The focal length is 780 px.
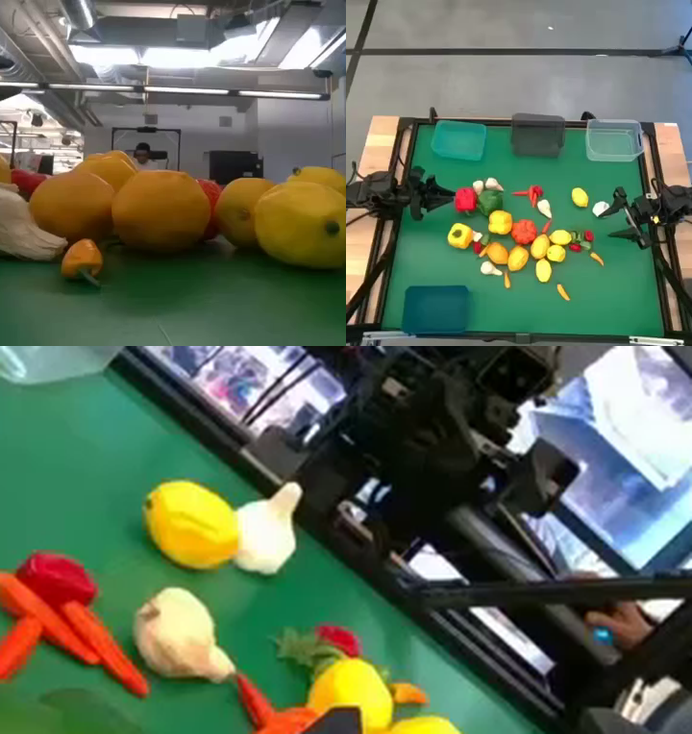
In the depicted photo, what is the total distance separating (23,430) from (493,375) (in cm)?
33.5

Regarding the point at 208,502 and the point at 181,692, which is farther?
the point at 208,502

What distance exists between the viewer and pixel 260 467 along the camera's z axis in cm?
74.2

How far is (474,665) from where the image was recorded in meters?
0.761

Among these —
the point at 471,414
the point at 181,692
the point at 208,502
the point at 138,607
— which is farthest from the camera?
the point at 471,414

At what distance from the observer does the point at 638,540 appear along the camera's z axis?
3.465 meters

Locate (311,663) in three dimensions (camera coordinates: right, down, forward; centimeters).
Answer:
(-2.3, 8.2, 51.3)

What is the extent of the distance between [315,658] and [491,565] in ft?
1.811

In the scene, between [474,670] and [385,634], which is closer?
[385,634]

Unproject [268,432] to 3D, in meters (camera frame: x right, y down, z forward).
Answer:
(-0.081, -0.111, 0.836)

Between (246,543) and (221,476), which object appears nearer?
(246,543)

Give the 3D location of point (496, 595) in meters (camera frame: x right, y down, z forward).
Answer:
(0.145, 0.055, 0.745)

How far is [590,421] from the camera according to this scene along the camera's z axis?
3.384 meters

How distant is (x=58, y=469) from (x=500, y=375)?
32.5 cm

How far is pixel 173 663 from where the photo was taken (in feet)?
1.272

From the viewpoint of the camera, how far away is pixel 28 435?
50.5cm

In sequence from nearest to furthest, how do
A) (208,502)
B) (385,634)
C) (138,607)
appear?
(138,607) → (208,502) → (385,634)

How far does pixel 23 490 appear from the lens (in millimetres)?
447

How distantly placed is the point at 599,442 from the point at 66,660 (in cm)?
332.3

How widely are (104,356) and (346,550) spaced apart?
0.271 m

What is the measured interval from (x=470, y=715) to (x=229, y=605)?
0.265 metres

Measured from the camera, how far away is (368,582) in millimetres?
750

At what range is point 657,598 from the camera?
0.726 metres
